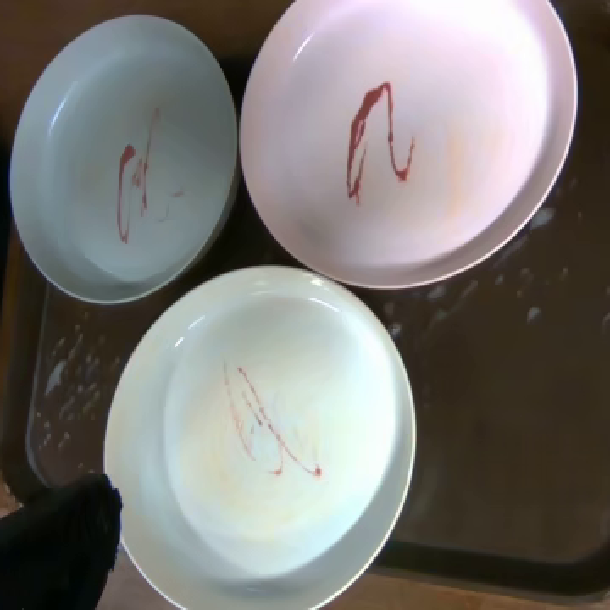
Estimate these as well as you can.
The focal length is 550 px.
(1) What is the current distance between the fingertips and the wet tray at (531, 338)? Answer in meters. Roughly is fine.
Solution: About 0.20 metres
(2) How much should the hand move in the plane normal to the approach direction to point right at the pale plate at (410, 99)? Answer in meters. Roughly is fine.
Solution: Right 0.02 metres, up 0.05 metres
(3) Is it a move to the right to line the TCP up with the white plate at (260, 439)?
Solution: No
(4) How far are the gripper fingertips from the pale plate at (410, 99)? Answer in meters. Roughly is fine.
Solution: About 0.27 metres
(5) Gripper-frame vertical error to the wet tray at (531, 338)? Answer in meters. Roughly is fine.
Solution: Down 0.06 metres
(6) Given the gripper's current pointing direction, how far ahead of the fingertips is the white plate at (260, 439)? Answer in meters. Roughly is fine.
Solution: About 0.18 metres
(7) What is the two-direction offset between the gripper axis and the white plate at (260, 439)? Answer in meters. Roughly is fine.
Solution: Left 0.07 metres, down 0.13 metres
